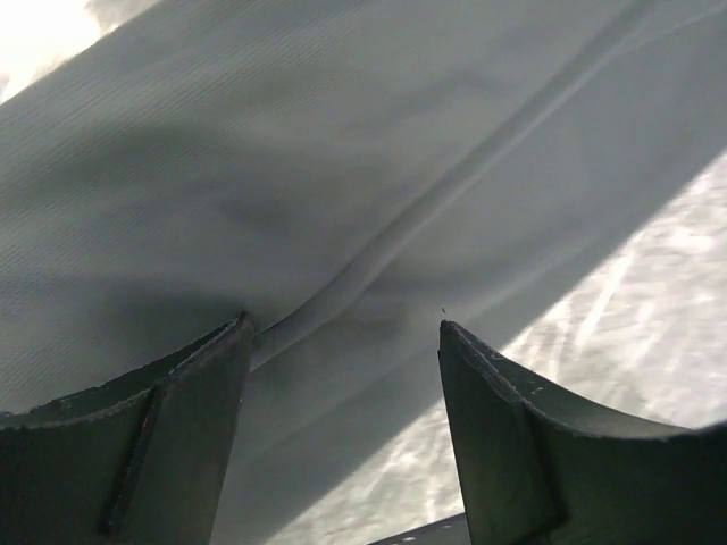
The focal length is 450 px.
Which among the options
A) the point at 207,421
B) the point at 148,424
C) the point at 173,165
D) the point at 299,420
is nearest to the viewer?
the point at 148,424

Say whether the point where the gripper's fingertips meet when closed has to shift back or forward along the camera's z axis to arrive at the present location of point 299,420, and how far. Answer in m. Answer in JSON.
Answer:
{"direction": "forward", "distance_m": 0.035}

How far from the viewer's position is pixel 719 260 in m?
0.32

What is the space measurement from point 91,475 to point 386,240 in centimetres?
13.4

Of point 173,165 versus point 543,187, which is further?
point 543,187

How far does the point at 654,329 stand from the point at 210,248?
0.992 feet

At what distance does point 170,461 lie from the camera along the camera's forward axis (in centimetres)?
8.9

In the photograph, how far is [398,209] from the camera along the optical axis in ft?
0.59

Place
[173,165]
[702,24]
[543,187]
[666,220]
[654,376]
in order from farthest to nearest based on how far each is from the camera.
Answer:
[654,376] → [666,220] → [702,24] → [543,187] → [173,165]

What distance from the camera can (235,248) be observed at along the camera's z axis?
0.15 m

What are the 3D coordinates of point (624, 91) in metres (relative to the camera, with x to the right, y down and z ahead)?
(0.132, -0.092, 0.220)

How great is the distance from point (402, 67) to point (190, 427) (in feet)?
0.45

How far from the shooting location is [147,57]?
0.12 meters

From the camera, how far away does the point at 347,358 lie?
18.7 centimetres

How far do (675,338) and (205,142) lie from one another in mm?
347

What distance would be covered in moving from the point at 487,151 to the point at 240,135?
10.6cm

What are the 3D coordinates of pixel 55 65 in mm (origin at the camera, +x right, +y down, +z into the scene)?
(-81, -55, 116)

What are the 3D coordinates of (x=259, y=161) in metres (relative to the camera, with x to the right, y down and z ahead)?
(-0.034, -0.038, 0.148)

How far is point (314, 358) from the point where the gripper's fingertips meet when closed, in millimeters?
36

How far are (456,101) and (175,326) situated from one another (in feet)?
0.44

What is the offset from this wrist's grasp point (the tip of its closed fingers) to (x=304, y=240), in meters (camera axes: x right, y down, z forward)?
(-0.015, -0.031, 0.014)

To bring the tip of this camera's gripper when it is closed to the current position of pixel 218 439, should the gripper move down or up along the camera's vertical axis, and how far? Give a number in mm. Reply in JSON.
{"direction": "down", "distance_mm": 26}

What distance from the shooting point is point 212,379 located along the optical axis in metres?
0.11

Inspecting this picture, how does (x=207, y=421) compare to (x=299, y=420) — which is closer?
(x=207, y=421)

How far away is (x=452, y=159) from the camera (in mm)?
184

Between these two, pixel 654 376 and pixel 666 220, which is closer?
pixel 666 220

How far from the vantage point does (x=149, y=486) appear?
8.1 cm
